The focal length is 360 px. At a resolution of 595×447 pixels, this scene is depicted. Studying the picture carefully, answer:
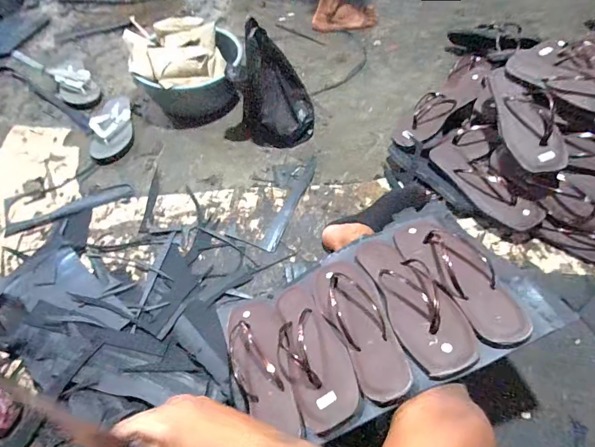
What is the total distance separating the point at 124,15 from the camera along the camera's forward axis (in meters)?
1.320

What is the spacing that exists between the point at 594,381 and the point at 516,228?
0.288 m

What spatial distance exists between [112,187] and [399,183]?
0.679 m

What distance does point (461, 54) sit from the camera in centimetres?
113.6

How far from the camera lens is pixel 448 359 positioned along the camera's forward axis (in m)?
0.464

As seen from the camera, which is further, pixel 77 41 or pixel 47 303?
pixel 77 41

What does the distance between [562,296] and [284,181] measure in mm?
605

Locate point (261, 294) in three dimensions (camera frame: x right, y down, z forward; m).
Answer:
(-0.070, 0.135, 0.689)

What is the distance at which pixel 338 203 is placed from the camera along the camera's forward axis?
82.9 centimetres

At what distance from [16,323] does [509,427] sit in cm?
86.1

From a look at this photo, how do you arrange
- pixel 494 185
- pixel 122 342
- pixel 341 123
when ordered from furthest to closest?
1. pixel 341 123
2. pixel 494 185
3. pixel 122 342

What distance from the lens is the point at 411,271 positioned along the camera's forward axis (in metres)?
0.579

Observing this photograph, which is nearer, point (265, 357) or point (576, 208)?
point (265, 357)

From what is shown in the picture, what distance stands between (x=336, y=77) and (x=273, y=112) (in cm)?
32.0

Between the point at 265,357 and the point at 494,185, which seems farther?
the point at 494,185

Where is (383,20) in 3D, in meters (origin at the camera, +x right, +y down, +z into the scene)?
(0.305, -0.719, 1.318)

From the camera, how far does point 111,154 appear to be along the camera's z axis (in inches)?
36.16

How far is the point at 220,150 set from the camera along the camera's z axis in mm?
939

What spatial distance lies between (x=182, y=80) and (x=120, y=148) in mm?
234

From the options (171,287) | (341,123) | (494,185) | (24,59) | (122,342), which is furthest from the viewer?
(24,59)

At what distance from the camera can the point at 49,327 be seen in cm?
63.3

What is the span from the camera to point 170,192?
2.793 feet

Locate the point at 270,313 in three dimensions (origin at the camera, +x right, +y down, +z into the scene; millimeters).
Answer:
(-46, 154, 622)
